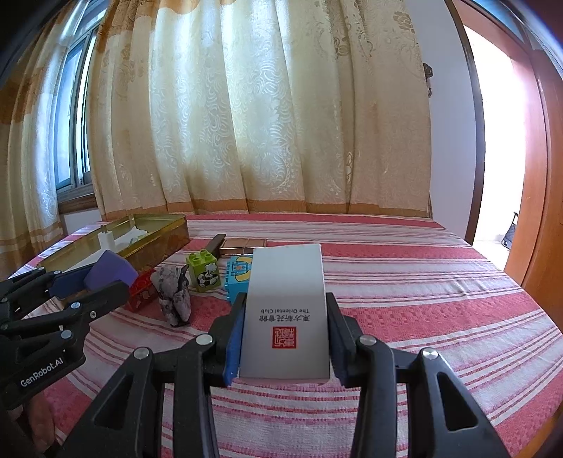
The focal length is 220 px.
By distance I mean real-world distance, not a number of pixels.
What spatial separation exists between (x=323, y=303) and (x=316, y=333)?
0.052ft

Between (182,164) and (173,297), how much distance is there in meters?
0.459

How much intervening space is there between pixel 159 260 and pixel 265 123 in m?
0.377

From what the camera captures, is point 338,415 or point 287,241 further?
point 287,241

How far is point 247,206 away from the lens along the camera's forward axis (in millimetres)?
556

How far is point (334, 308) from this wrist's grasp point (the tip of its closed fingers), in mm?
38

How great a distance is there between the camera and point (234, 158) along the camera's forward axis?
1.623 feet

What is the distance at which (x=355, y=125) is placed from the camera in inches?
17.12

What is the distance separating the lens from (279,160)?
0.491m

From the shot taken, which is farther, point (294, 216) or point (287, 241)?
point (294, 216)

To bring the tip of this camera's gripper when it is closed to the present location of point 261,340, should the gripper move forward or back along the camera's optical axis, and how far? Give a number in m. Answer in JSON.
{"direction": "back", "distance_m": 0.038}

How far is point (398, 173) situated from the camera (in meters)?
0.484

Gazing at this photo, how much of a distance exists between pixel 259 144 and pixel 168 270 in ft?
1.293

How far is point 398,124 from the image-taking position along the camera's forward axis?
42.0cm

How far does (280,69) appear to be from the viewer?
1.258 ft

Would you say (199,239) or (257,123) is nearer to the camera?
(199,239)

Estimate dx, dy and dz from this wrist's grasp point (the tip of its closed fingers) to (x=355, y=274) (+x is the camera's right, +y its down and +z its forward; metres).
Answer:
(0.095, 0.007, 0.151)

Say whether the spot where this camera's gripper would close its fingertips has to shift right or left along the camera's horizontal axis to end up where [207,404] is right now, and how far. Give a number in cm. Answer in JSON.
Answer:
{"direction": "left", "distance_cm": 2.4}

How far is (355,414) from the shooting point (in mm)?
108

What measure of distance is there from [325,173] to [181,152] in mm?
393

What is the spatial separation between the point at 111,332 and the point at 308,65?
62.0 centimetres

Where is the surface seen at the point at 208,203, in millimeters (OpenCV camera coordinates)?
(-208, -108, 558)

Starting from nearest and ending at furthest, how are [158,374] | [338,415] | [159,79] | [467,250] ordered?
1. [158,374]
2. [338,415]
3. [467,250]
4. [159,79]

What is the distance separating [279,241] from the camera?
15.30 inches

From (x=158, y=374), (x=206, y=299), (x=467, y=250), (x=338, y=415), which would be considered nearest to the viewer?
(x=158, y=374)

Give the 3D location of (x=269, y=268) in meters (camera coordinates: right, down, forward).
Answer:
(-0.008, 0.014, 0.118)

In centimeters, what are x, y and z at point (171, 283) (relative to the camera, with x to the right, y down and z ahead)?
(-11.0, 4.0, 18.9)
